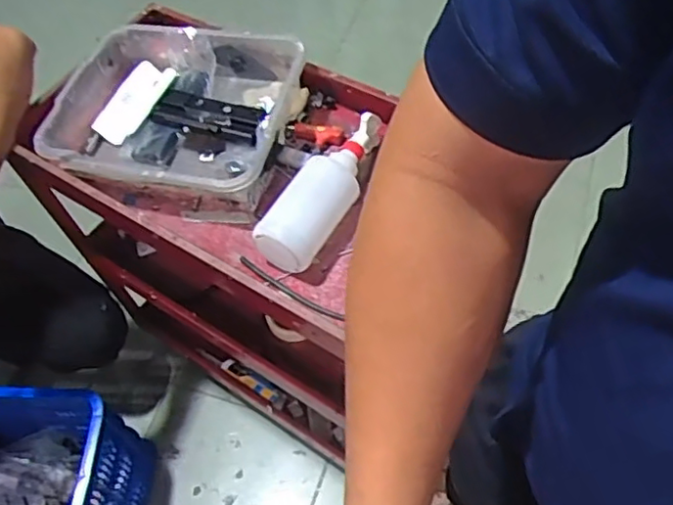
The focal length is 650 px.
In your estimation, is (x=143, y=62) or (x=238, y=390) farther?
(x=238, y=390)

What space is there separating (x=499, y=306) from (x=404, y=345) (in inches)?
2.13

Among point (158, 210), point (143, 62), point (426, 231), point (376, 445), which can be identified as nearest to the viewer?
point (426, 231)

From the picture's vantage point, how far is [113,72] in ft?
3.32

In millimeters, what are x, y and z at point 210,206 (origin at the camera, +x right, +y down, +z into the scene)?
(-175, -65, 901)

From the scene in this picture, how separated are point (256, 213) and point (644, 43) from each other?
2.298 ft

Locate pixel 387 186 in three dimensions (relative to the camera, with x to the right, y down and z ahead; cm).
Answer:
(2.6, -3.3, 32.2)

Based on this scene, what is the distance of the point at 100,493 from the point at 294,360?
484 mm

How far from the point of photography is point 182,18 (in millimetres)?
968

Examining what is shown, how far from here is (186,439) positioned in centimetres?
137.6

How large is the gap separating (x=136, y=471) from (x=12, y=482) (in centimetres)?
22.7

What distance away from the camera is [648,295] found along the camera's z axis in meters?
0.27

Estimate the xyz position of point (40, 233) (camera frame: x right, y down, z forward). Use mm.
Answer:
(-644, -42, 1409)

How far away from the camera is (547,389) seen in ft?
1.23

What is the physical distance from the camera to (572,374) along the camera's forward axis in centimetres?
33.4

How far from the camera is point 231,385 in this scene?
132.9cm

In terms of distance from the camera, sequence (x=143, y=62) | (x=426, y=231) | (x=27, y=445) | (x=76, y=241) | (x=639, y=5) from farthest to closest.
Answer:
1. (x=27, y=445)
2. (x=76, y=241)
3. (x=143, y=62)
4. (x=426, y=231)
5. (x=639, y=5)

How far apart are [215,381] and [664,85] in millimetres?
1302

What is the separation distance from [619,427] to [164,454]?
124.9 centimetres

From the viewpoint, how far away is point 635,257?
291 mm

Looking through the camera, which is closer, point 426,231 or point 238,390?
point 426,231

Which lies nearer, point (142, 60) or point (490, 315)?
point (490, 315)

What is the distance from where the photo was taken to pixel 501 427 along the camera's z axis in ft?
1.77
